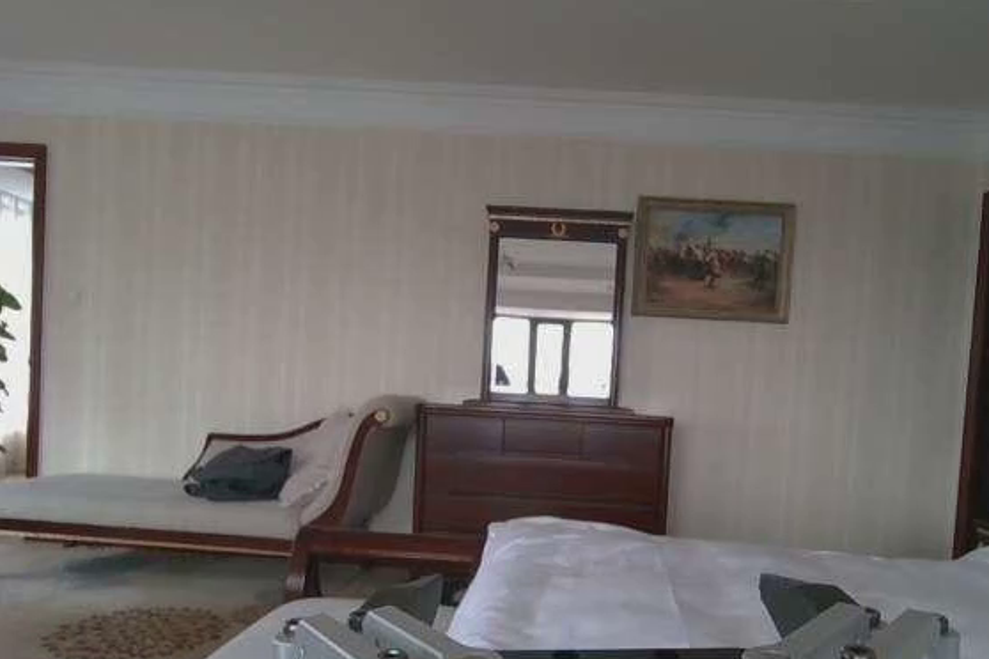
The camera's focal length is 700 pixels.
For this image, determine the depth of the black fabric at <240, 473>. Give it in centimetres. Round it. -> Roughly 312 centimetres
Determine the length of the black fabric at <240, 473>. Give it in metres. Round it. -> Roughly 0.48 metres
